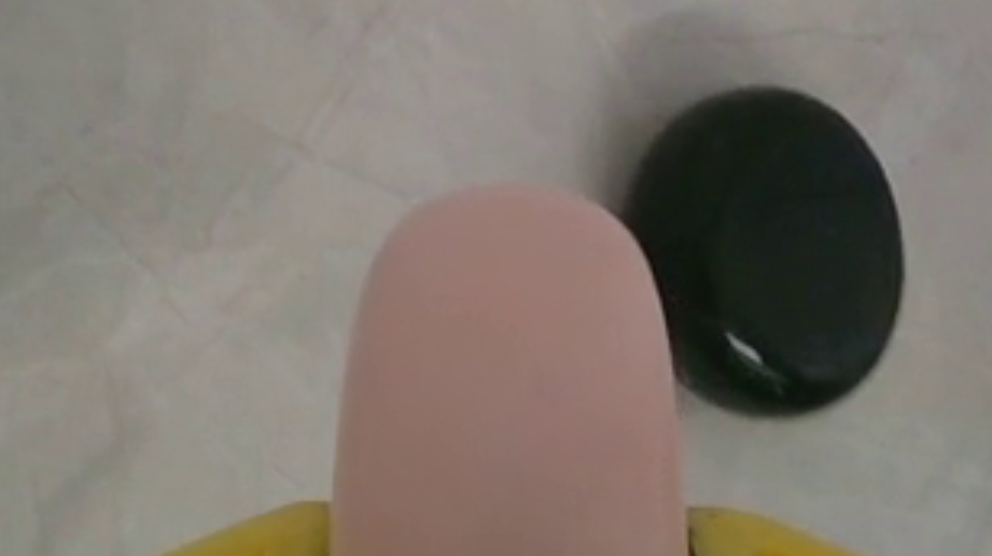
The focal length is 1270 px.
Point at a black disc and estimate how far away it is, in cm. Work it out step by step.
Location: (757, 211)
Endpoints: (720, 94), (827, 403)
Apparent size = √((827 - 720)² + (403 - 94)²) = 327 px
Real size ≈ 4.7 cm
Distance = focal length · real size / apparent size = 1270 · 4.7 / 327 = 18.3 cm
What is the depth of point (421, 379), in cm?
6.7
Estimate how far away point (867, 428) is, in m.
0.214
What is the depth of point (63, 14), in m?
0.143
